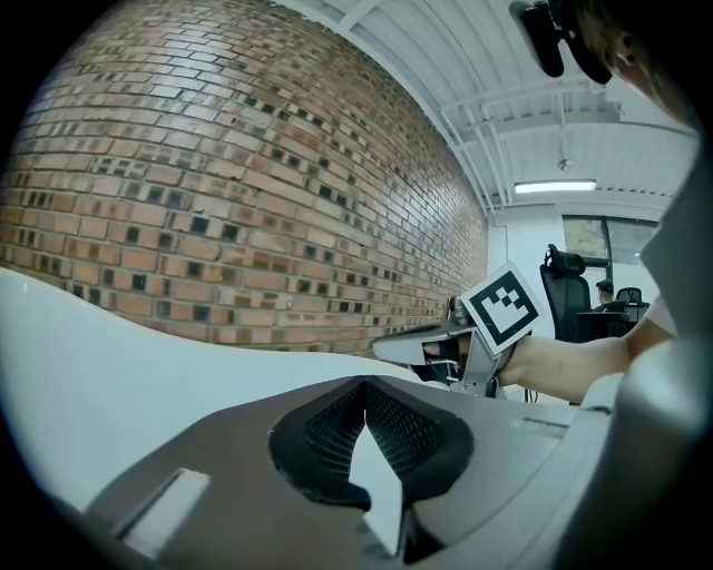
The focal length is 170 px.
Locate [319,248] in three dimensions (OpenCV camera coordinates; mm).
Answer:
(-141, -133, 579)

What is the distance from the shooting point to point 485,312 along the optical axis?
128 mm

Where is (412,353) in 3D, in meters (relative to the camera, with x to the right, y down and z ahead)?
(0.059, 0.075, 0.174)

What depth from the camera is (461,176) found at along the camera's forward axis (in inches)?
63.23

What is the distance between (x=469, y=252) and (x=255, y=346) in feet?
7.110

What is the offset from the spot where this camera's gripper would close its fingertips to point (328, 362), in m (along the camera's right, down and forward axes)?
(-0.116, 0.214, 0.443)

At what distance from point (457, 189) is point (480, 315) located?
1940 mm

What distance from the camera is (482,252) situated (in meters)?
2.306

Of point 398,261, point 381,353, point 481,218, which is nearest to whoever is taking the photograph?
point 381,353

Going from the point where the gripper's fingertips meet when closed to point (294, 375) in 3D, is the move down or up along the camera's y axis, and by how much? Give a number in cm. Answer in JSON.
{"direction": "down", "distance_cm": 23.4}

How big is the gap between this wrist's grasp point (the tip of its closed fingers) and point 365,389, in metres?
0.018

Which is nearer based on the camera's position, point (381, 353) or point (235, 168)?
point (381, 353)

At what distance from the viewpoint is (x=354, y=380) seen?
0.099 m

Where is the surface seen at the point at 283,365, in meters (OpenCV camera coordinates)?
(-0.232, 0.246, 0.464)

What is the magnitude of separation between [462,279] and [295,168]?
178.2 centimetres

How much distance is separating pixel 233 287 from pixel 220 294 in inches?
1.68

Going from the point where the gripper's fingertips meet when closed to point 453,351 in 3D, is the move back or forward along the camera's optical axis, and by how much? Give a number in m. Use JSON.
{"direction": "forward", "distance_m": 0.043}

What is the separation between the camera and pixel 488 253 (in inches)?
104.82

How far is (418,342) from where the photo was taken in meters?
0.170

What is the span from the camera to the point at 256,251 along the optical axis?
1.473ft

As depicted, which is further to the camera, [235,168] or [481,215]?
[481,215]

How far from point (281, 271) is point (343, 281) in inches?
9.64

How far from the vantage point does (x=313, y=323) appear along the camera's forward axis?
0.591 metres

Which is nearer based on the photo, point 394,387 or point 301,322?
point 394,387

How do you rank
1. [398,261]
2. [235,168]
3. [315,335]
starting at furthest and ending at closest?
[398,261], [315,335], [235,168]

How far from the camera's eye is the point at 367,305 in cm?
75.4

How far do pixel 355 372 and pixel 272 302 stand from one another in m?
0.381
